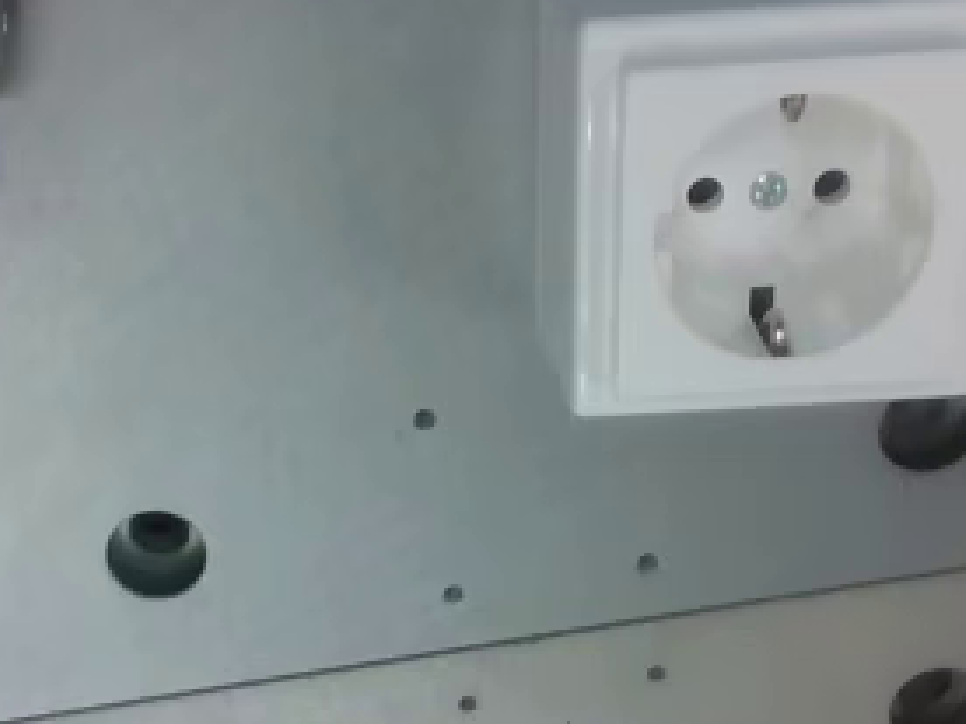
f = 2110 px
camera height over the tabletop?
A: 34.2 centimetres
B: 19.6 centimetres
A
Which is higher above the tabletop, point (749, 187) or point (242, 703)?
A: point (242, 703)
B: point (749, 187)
B
